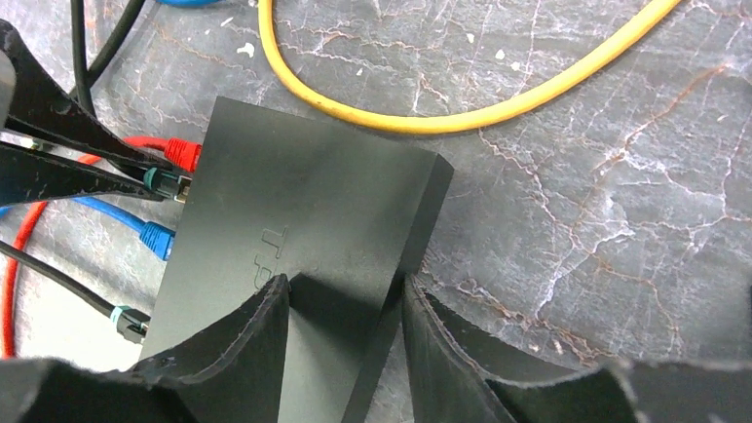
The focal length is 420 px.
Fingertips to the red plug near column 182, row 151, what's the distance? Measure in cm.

approx 10.4 cm

